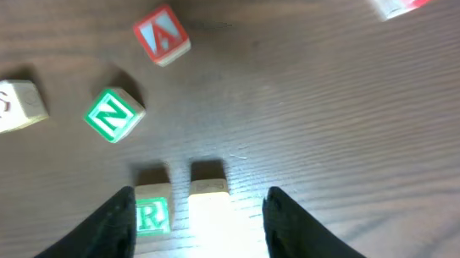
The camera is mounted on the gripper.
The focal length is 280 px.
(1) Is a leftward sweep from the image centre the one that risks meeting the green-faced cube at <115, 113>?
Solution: yes
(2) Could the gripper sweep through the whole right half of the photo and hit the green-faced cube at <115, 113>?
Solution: no
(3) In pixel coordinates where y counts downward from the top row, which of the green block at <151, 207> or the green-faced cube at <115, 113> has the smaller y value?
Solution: the green-faced cube
